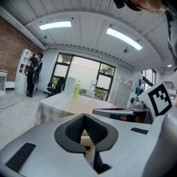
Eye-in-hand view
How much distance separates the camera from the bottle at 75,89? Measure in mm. It's 605 mm away.
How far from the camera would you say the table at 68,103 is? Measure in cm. Roughly 39.4 cm from the viewpoint.
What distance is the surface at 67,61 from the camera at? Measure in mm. The camera is 2692 mm from the surface at 67,61.
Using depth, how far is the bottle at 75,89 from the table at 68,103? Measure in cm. Looks like 23.7 cm.
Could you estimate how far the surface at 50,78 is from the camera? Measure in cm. It's roughly 251.7 cm from the lens.
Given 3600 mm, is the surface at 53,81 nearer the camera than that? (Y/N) Y
